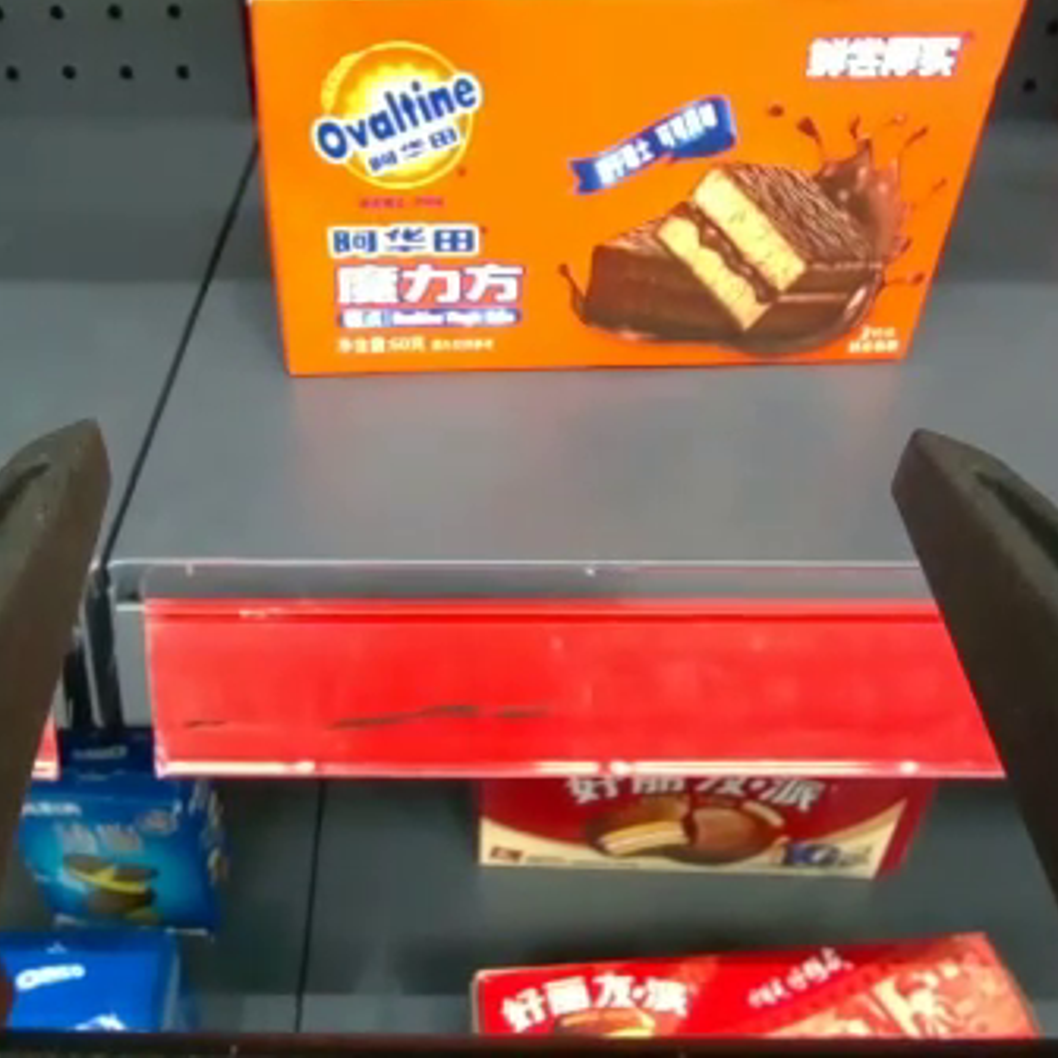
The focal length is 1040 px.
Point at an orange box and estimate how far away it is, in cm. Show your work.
Location: (618, 149)
Endpoints: (267, 164), (972, 156)
Size in the image = sqrt((972 - 267)**2 + (164 - 156)**2) = 705 px
Physical size ~ 17.4 cm
Depth = focal length * physical size / size in the image = 1040 * 17.4 / 705 = 25.7 cm
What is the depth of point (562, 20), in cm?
22.8
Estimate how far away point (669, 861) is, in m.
0.61
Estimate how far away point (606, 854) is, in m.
0.62
